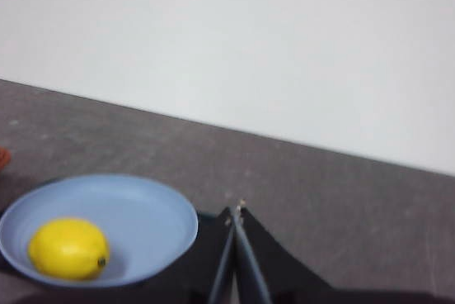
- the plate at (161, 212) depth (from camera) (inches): 18.1
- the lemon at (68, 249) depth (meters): 0.323
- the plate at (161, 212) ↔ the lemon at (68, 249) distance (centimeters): 14.8
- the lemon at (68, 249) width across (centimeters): 7.0
